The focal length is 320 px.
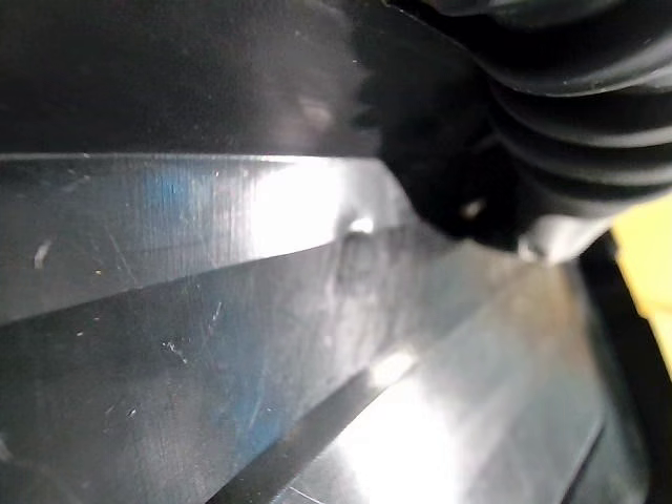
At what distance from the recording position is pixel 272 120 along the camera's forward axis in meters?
0.065

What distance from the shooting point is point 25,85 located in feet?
0.138

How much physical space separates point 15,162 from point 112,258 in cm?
2.0

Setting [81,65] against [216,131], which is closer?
[81,65]

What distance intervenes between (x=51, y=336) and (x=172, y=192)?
1.23 inches

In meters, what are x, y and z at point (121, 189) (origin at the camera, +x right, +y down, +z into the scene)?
(-0.041, -0.013, 0.058)

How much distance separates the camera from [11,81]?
4.1 cm

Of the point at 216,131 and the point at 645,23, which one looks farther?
the point at 216,131

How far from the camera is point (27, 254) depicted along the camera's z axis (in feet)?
0.159

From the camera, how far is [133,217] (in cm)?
5.8

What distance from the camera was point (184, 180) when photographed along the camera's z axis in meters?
0.066

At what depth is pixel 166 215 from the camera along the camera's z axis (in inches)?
2.44

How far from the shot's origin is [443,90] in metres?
0.069

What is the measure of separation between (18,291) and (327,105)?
60 mm

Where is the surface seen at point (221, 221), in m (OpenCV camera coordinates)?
(-0.027, -0.009, 0.070)

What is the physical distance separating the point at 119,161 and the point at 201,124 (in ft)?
0.054

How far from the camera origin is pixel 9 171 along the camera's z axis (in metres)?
0.050

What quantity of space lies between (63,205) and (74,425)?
35 mm

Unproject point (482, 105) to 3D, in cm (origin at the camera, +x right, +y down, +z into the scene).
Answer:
(3.3, -3.8, 7.8)

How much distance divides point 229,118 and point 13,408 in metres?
0.056
